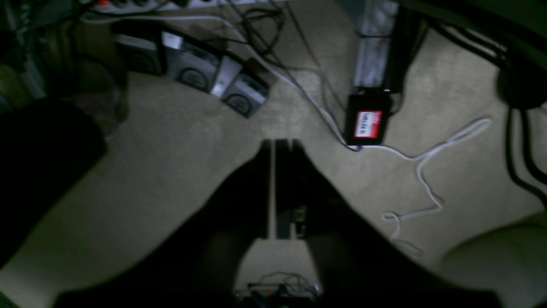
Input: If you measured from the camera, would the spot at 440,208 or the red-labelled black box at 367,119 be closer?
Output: the red-labelled black box at 367,119
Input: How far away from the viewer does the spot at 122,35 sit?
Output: 19.9 inches
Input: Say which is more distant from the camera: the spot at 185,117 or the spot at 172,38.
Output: the spot at 185,117
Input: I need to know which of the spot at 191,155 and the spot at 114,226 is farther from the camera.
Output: the spot at 114,226
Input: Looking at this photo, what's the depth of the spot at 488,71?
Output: 22.9 inches
